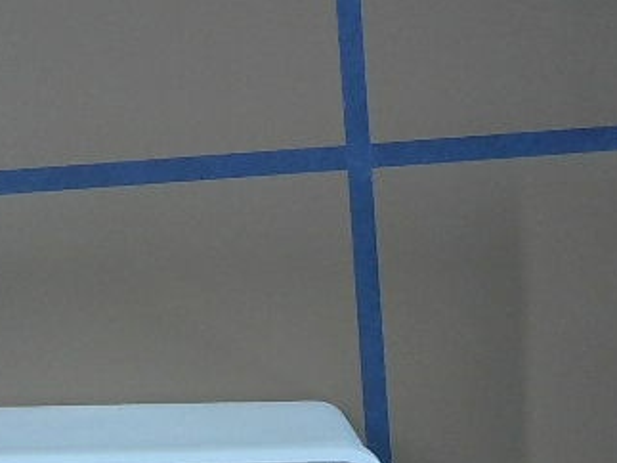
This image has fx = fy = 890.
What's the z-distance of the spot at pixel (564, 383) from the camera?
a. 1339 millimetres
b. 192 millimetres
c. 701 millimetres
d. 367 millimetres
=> d
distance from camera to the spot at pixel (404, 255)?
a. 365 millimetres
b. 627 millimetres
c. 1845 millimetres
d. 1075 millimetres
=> a
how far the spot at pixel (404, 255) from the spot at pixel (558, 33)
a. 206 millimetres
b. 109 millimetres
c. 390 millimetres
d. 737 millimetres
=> b
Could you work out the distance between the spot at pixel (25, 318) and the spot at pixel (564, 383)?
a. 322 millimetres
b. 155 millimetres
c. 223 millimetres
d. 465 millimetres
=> c
